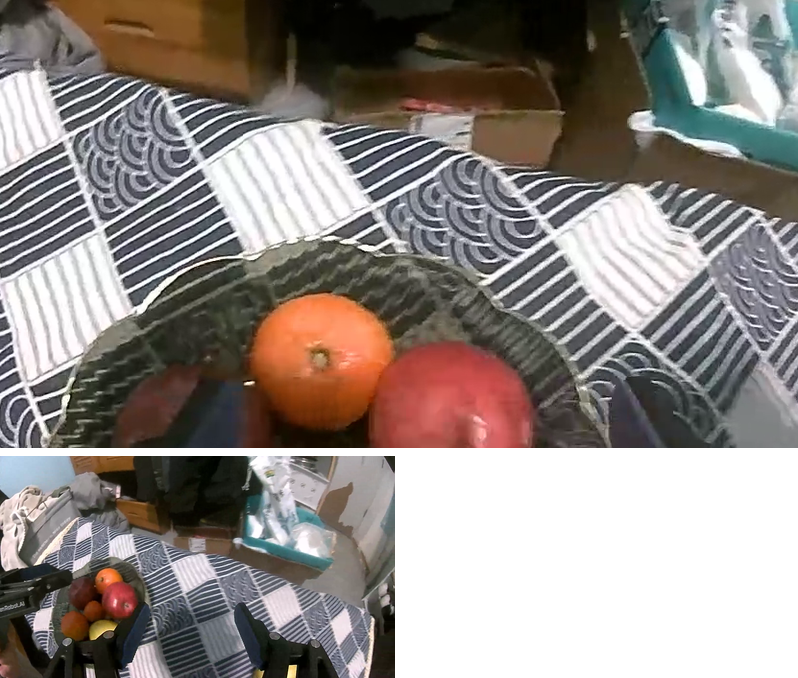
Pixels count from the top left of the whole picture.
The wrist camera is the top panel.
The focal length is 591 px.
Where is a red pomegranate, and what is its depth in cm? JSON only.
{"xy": [452, 424], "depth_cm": 21.4}
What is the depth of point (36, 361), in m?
0.256
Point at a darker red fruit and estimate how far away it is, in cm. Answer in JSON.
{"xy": [159, 404], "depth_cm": 20.9}
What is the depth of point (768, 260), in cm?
34.6
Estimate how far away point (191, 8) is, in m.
0.690
